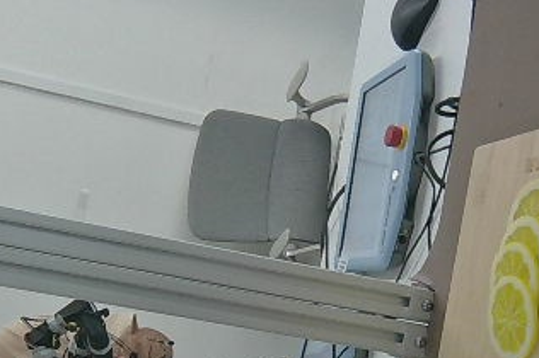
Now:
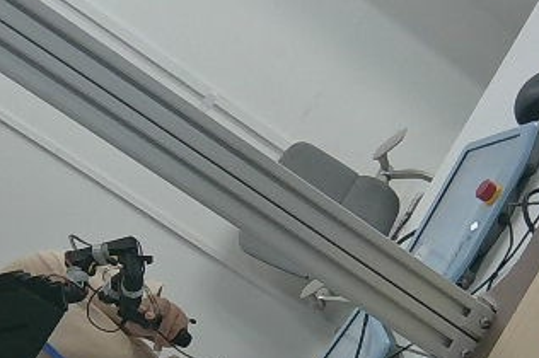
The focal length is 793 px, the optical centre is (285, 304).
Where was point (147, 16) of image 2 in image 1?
[17, 47]
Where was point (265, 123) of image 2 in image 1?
[172, 106]
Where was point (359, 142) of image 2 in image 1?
[269, 91]
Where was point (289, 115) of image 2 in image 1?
[192, 88]
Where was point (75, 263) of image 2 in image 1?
[38, 343]
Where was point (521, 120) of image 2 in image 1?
[403, 45]
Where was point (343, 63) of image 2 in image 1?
[224, 17]
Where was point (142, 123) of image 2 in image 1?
[23, 258]
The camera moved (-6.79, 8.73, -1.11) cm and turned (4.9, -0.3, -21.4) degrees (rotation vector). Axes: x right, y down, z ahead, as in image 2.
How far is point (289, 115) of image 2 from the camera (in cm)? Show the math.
Same point in image 1: (192, 88)
Lens distortion: small
Without the rotation = (192, 88) rotated by (-4.9, 0.3, 21.4) degrees = (269, 140)
Shift in y = 140 - 115 = 25 px
Pixels from centre = 140 - 304 = -164 px
Depth = (focal length * move down - pixels from centre * move ahead) / shift = (793 * 8.73 - (-164) * (-1.11)) / 25 = (6922.89 - 182.04) / 25 = 6740.85 / 25 = 269.6 cm
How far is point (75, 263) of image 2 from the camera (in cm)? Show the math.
Same point in image 1: (38, 343)
Lens distortion: small
Without the rotation = (38, 343) rotated by (-4.9, 0.3, 21.4) degrees = (32, 317)
Shift in y = 317 - 263 = 54 px
Pixels from centre = 317 - 304 = 13 px
Depth = (focal length * move down - pixels from centre * move ahead) / shift = (793 * 8.73 - 13 * (-1.11)) / 54 = (6922.89 - (-14.43)) / 54 = 6937.32 / 54 = 128.5 cm
